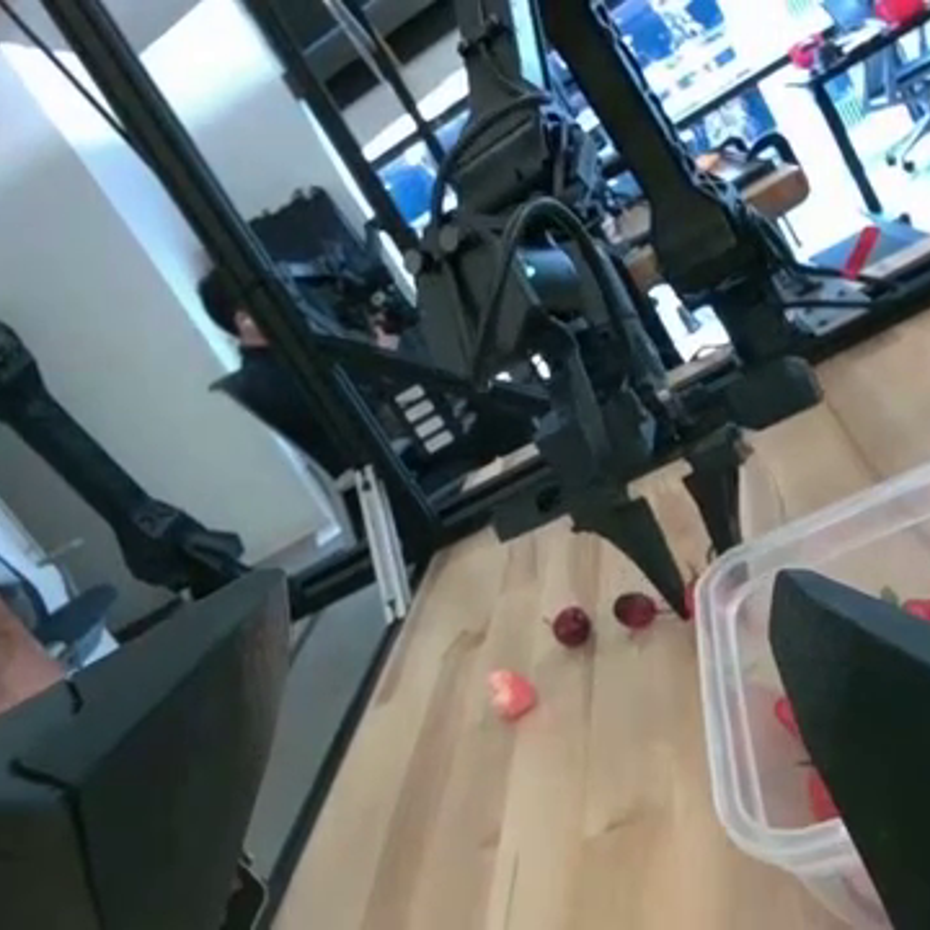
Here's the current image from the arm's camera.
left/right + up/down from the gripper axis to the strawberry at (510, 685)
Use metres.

Move the gripper 0.010 m right and 0.232 m down.

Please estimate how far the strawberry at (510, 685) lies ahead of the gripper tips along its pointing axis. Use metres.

Estimated 0.313 m.

